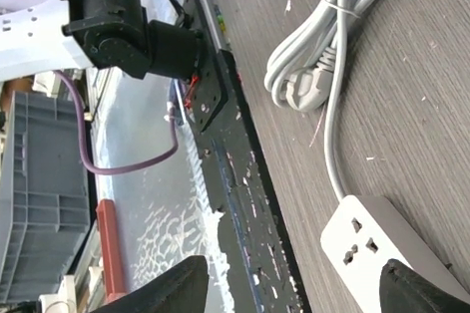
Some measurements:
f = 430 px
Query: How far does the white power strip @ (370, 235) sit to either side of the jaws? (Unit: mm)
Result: Around 48 mm to the right.
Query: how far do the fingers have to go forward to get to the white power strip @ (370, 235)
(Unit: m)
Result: Something like 0.081 m.
